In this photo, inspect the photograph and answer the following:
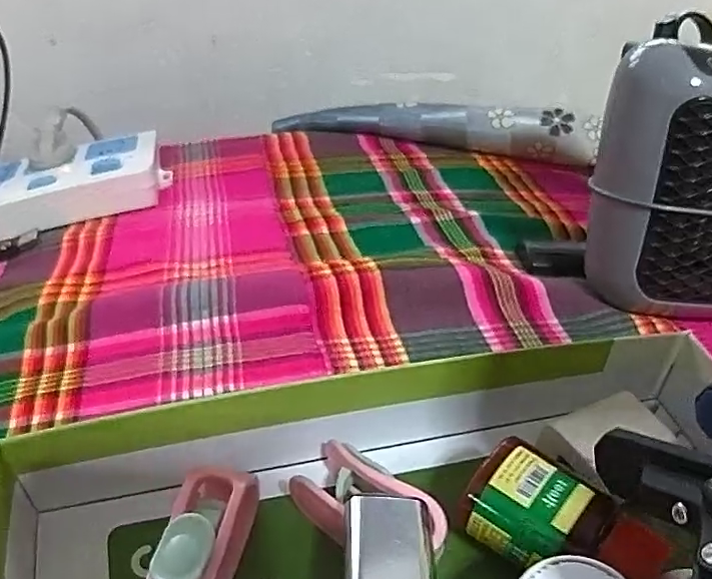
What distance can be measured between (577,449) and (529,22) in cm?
53.4

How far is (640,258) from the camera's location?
0.25 m

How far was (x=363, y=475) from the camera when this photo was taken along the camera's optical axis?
16.9 centimetres

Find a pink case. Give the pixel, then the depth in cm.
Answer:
(199,550), 14.0 cm

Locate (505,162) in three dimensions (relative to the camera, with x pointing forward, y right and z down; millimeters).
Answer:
(426, 103, -93)

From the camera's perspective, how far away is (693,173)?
228 mm

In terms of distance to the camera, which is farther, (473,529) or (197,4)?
(197,4)

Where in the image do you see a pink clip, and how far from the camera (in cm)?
(334, 480), 17.4 cm

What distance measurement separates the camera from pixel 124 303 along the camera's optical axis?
0.26 m

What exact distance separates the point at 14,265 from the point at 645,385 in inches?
12.32

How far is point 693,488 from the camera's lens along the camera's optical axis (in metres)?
0.12

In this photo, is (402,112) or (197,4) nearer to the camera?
(402,112)

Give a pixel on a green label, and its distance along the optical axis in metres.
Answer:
[530,510], 0.146 metres

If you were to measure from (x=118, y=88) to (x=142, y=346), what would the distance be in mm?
370

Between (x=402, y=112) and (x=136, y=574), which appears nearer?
(x=136, y=574)

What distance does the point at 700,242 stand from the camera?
0.24 m

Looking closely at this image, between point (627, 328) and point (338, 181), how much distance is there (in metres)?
0.20

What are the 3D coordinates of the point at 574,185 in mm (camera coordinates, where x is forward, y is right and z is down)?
(400, 145, -76)

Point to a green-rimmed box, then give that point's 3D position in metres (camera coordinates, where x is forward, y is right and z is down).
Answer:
(293,404), at (0.177, -0.018, 0.033)

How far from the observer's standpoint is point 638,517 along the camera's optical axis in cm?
14.4

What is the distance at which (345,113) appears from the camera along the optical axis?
44.6 centimetres
